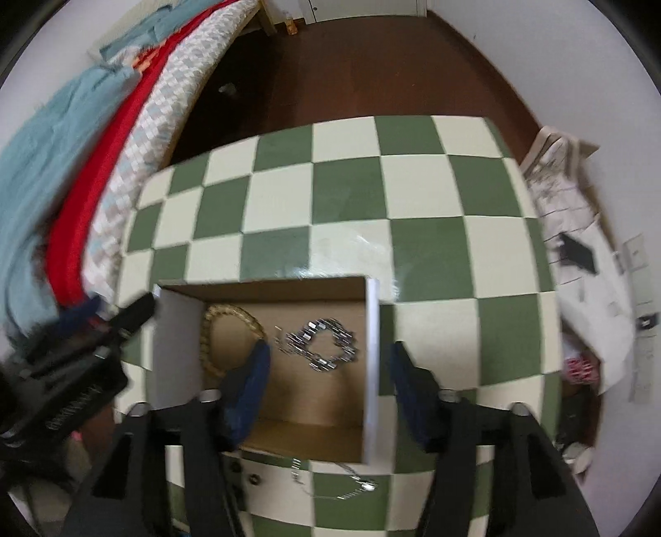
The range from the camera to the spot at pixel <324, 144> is 26.5 centimeters.
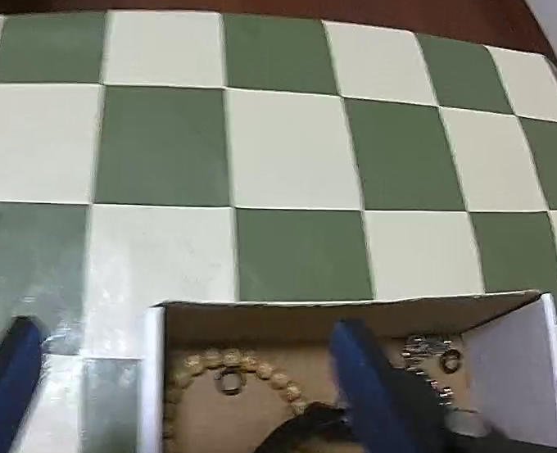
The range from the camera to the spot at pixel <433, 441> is 8.1 centimeters.
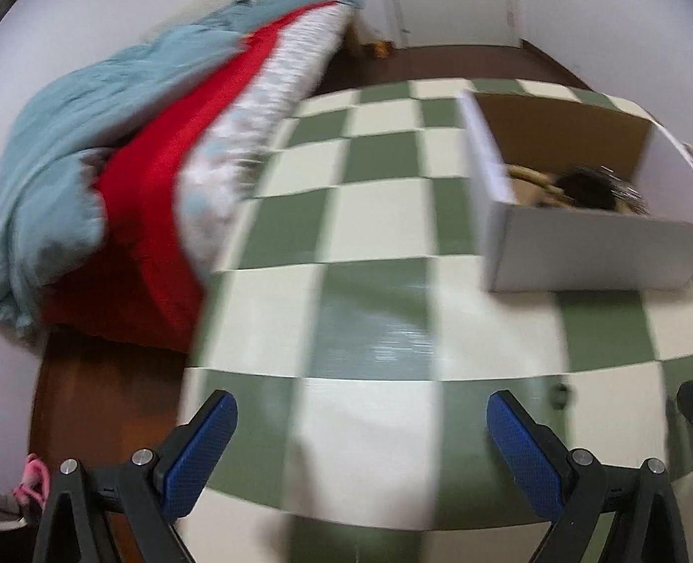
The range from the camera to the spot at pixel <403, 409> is 14.4 centimeters.
